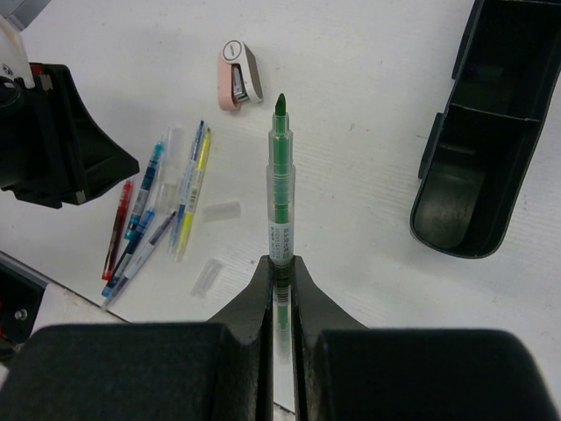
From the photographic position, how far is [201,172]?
0.366 metres

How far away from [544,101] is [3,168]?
1.068 feet

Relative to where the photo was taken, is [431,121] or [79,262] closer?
[431,121]

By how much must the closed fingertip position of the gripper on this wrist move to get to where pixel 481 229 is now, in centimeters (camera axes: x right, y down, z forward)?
(13.3, -0.9, 8.3)

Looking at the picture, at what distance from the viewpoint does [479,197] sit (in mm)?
279

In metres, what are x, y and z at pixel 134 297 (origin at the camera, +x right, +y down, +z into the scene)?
(-0.170, 0.091, 0.381)

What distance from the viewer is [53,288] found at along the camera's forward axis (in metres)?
0.412

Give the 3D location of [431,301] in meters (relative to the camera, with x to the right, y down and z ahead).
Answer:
(0.121, 0.071, 0.287)

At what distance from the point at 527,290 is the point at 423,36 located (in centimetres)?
23.4

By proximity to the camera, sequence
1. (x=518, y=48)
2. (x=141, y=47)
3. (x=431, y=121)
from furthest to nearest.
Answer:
(x=141, y=47), (x=431, y=121), (x=518, y=48)

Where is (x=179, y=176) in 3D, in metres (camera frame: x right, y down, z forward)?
(-0.119, -0.043, 0.377)

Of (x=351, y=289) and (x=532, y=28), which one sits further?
(x=351, y=289)

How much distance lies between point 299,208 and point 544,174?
0.669ft

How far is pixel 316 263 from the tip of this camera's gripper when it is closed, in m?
0.176

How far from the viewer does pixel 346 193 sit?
318 mm

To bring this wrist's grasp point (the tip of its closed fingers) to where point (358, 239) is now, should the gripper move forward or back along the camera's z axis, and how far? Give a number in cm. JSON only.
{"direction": "forward", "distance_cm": 16.2}

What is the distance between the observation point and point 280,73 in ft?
1.151

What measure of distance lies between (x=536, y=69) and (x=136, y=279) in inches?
15.92

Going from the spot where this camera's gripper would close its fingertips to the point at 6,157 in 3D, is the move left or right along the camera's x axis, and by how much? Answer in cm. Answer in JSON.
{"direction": "left", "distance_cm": 17.5}

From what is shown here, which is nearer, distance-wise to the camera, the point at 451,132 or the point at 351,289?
the point at 451,132

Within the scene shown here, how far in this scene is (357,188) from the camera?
1.036 feet

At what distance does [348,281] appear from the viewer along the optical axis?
0.310m

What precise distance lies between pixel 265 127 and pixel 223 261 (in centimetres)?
14.3

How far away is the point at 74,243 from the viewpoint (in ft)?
1.365

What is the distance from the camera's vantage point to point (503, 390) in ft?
0.100

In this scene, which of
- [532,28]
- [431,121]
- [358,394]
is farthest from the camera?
[431,121]

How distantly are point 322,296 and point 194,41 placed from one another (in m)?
0.382
